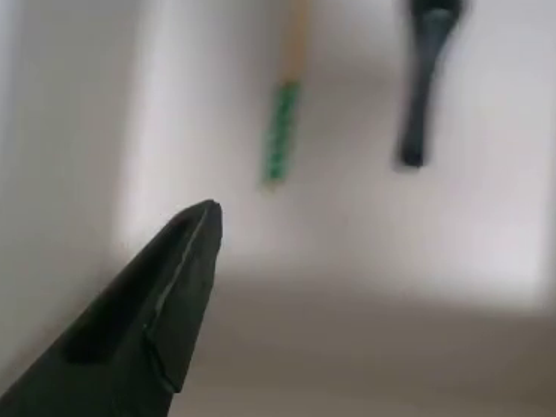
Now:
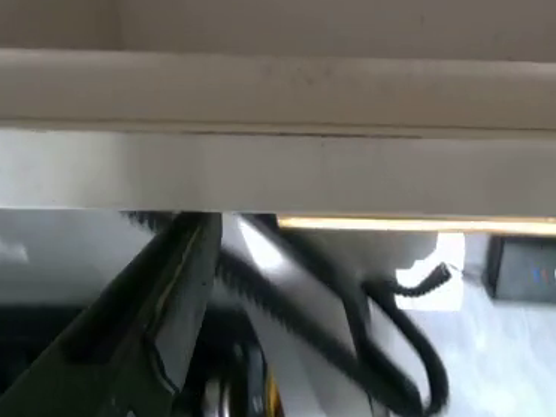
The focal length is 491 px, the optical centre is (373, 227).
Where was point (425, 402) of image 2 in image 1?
out of view
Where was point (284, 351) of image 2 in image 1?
out of view
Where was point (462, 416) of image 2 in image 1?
out of view
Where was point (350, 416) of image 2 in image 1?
out of view
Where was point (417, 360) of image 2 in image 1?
out of view
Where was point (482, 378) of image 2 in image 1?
out of view
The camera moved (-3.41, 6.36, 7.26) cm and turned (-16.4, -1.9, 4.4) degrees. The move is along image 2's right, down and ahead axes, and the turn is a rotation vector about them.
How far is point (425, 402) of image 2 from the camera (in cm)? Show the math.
Same point in image 1: out of view, so can't triangulate
Estimated depth ~ 50.0 cm
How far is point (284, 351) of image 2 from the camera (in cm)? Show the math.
Same point in image 1: out of view, so can't triangulate
Estimated depth ~ 42.9 cm
